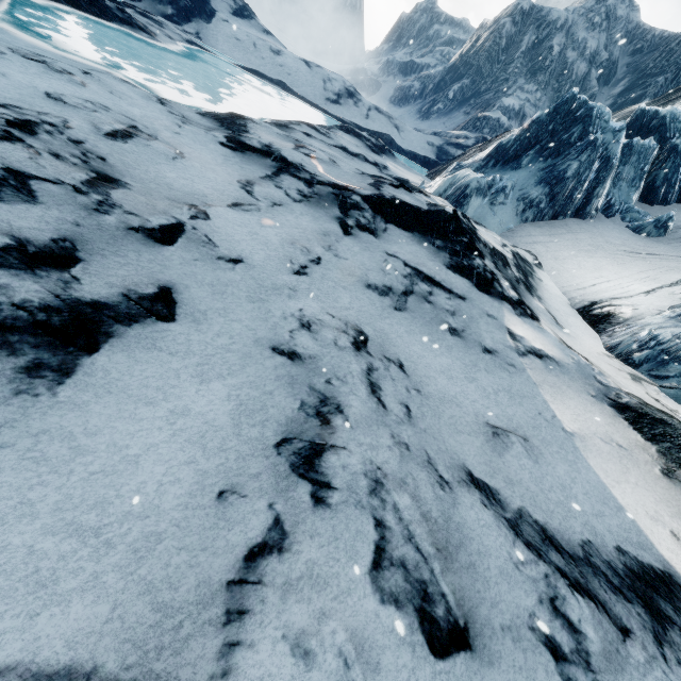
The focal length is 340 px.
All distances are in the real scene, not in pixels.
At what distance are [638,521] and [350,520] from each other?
174 inches

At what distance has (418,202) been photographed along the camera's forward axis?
10.6m

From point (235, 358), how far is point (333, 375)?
1.18m

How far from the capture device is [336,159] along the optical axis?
12.0m

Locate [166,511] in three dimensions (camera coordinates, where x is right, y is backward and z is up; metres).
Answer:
(-1.28, -2.51, -1.26)

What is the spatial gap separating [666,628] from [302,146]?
12488mm

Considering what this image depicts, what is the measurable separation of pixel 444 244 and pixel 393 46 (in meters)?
94.4

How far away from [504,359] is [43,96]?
10085mm

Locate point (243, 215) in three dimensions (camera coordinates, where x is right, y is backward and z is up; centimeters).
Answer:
(-181, -633, 232)

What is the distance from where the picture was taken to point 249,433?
325cm

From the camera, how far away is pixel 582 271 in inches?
591

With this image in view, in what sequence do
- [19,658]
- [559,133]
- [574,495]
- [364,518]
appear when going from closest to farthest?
[19,658] → [364,518] → [574,495] → [559,133]

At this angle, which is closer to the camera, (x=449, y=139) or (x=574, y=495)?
(x=574, y=495)

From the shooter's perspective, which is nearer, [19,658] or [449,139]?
[19,658]

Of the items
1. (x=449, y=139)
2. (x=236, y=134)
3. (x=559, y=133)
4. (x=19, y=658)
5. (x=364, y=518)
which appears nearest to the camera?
(x=19, y=658)

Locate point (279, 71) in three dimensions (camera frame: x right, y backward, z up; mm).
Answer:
(-5817, -32375, 25546)

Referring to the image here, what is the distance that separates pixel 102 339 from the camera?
3270 mm

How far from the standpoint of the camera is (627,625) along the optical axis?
3090 millimetres

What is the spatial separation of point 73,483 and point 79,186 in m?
3.86

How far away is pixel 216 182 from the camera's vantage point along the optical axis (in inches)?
279

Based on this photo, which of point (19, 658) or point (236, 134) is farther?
point (236, 134)

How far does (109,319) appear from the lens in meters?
3.42

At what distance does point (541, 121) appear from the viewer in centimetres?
1922
